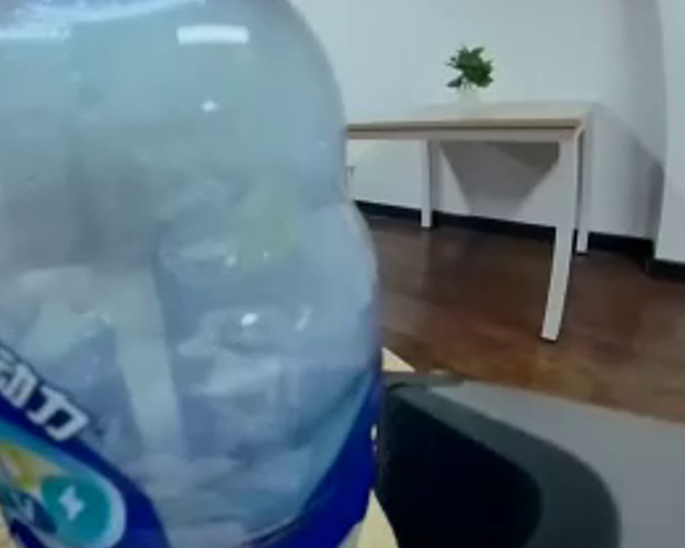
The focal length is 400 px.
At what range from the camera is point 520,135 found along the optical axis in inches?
47.55

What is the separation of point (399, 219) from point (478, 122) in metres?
1.509

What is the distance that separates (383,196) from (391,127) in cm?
135.5

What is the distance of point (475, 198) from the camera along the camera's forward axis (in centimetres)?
241.5

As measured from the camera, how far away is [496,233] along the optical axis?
244.2 cm

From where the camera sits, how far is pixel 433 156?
2.443 m

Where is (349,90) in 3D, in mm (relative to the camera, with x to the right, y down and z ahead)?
(97, -1184, 2536)

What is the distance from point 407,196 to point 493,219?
0.551m

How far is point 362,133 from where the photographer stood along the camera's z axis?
4.909 feet

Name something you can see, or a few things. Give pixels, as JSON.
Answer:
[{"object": "bottle", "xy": [140, 354]}]

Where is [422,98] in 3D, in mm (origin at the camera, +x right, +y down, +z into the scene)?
(513, -986, 2296)

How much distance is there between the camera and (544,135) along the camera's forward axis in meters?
1.180

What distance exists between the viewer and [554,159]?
2.068 metres

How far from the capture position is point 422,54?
2.163 meters
